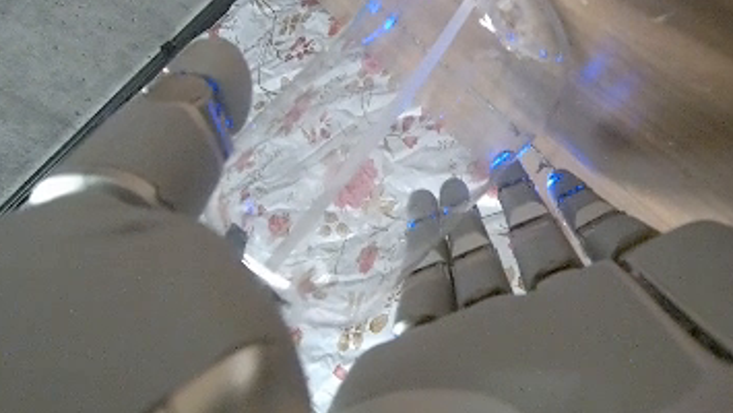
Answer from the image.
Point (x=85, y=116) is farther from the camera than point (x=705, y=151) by 97.8 cm.
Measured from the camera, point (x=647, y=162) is 13.4 cm away.
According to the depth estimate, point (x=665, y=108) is 10.3 cm from the camera.
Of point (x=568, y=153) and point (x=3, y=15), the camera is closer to point (x=568, y=153).
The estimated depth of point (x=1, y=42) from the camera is 93.8 cm.
